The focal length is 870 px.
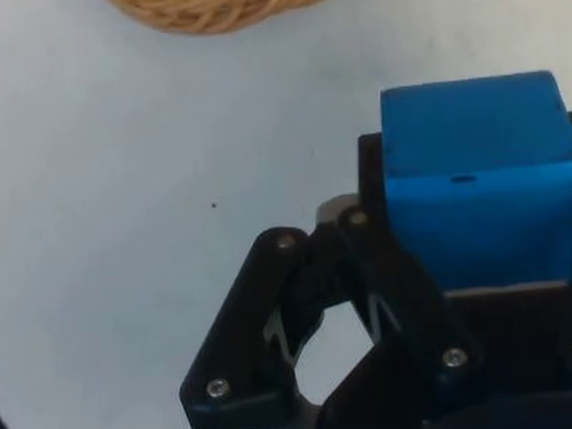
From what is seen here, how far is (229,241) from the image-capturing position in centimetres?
44.6

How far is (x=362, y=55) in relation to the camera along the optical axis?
377mm

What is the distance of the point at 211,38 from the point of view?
381 millimetres

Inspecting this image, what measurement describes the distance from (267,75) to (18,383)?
262 millimetres

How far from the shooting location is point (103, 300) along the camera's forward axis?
48.1 centimetres

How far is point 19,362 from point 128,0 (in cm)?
28.1

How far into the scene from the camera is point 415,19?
0.365 metres

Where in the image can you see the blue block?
(483,183)

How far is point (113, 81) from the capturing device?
1.308ft

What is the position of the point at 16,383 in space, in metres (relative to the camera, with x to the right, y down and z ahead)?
(-0.159, 0.101, 0.530)

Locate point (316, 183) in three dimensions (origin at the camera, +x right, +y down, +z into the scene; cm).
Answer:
(1.4, -1.5, 41.9)

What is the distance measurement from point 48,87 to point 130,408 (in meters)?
0.216

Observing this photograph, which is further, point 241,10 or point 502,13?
point 502,13

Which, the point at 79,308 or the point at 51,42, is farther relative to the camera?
the point at 79,308

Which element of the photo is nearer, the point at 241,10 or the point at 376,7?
the point at 241,10

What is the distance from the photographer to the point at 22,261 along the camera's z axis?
1.544ft

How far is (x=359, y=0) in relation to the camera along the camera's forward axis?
0.363 meters

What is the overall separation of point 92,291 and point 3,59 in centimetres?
13.4
